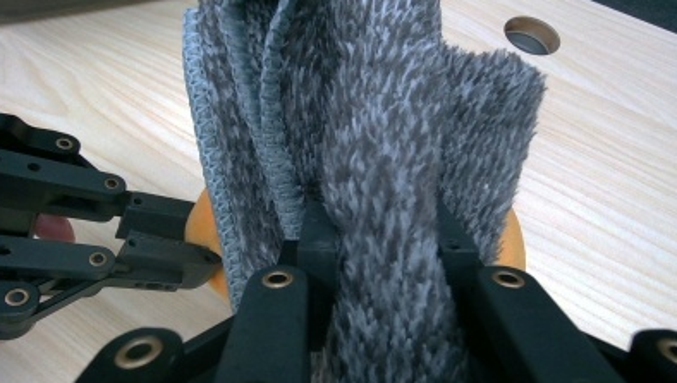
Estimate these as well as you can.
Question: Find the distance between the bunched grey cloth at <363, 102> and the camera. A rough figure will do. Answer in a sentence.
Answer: The distance from the camera to the bunched grey cloth at <363, 102> is 8 centimetres.

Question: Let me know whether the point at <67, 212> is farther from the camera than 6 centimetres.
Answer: Yep

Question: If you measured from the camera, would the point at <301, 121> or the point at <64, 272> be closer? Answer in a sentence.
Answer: Of the point at <301, 121> and the point at <64, 272>, nearest the camera position is the point at <301, 121>.

